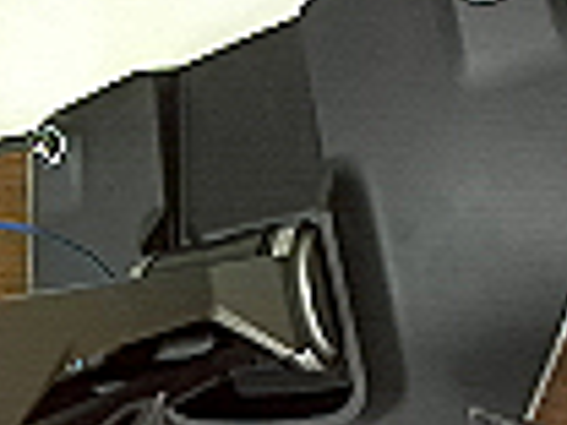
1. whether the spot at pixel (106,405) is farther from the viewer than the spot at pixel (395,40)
No
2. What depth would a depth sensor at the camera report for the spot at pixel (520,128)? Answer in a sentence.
In this image, the depth of the spot at pixel (520,128) is roughly 413 millimeters.
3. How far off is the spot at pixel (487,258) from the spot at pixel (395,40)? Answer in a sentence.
The direct distance between the spot at pixel (395,40) and the spot at pixel (487,258) works out to 212 millimeters.
